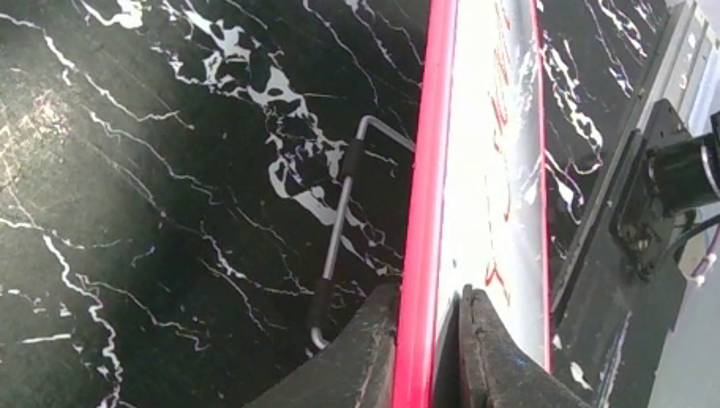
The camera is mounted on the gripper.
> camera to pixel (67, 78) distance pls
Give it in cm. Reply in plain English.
Depth: 31.7 cm.
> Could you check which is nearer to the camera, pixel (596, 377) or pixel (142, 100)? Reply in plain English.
Pixel (142, 100), I think.
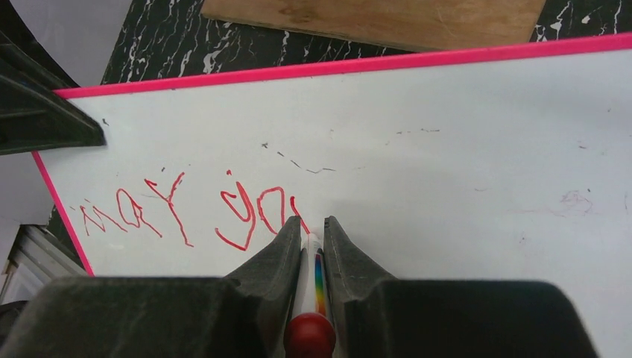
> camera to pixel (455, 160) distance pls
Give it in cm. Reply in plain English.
Depth: 15.4 cm.
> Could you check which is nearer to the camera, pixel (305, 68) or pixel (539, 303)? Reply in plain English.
Pixel (539, 303), I think.
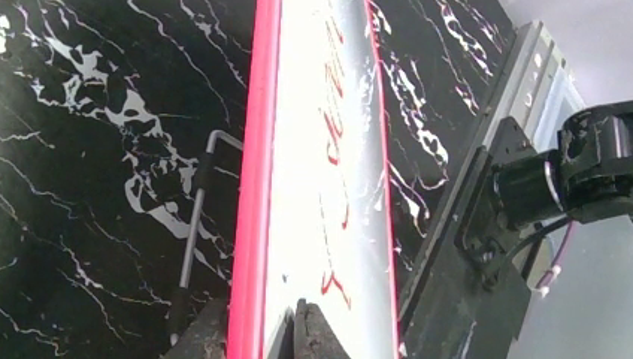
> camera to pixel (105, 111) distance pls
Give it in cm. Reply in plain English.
Depth: 36.1 cm.
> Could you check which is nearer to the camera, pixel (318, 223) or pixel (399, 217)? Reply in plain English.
Pixel (318, 223), I think.
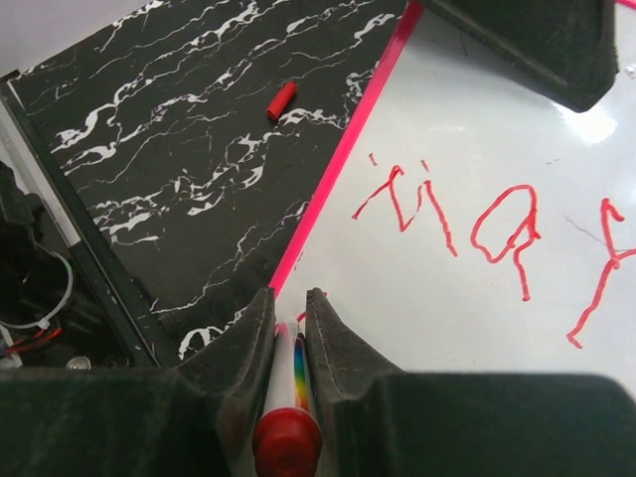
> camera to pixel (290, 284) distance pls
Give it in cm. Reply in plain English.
Depth: 18.2 cm.
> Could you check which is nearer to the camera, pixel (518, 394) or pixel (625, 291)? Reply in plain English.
Pixel (518, 394), I think.
